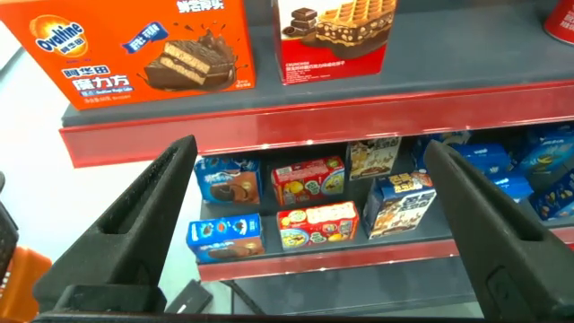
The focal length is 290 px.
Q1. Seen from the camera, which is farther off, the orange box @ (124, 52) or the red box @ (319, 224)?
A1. The red box.

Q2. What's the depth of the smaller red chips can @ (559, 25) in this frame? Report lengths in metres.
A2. Roughly 0.301 m.

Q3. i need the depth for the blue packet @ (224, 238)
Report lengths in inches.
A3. Roughly 20.7 in.

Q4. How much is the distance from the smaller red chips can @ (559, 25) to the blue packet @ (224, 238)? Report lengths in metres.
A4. Roughly 0.532 m.

